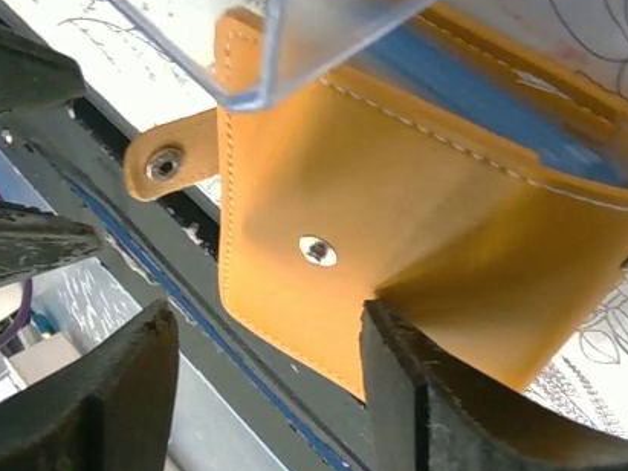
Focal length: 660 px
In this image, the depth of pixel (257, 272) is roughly 16 cm.
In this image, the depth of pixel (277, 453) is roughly 34 cm.
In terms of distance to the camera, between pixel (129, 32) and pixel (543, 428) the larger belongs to pixel (129, 32).
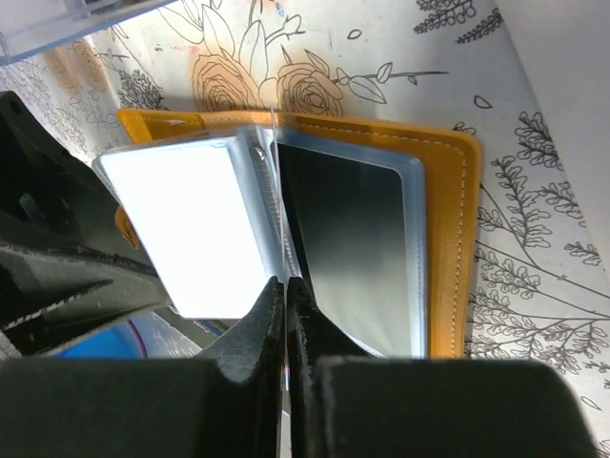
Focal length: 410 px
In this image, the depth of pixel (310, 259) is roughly 17 cm.
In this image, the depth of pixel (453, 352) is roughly 15 cm.
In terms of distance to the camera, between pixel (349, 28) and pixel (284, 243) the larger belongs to pixel (284, 243).
